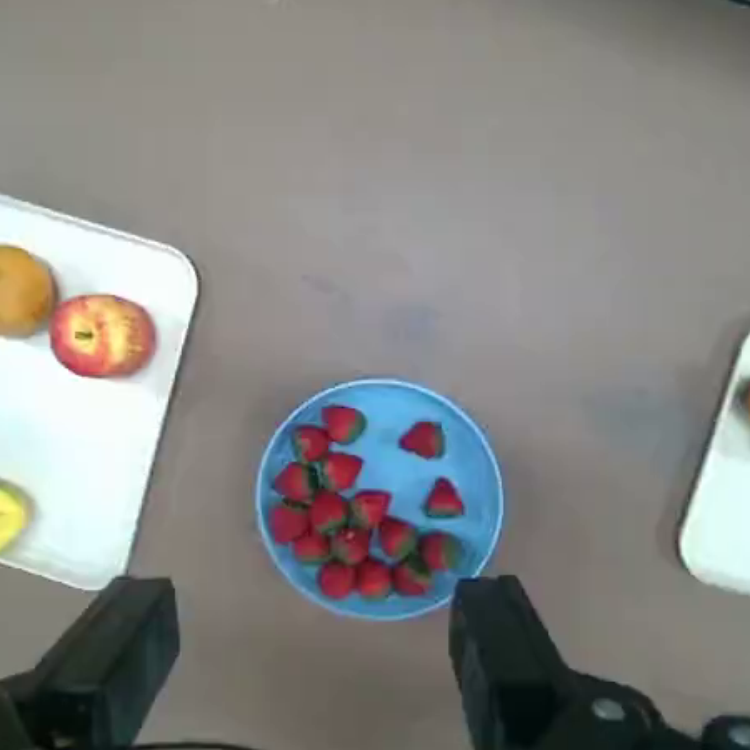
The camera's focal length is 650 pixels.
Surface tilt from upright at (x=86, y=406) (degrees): 90°
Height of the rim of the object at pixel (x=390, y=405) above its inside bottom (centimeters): 2 cm
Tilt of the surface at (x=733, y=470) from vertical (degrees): 90°
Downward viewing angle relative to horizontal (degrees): 84°
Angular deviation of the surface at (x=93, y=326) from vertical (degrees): 86°
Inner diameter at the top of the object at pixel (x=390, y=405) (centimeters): 19 cm
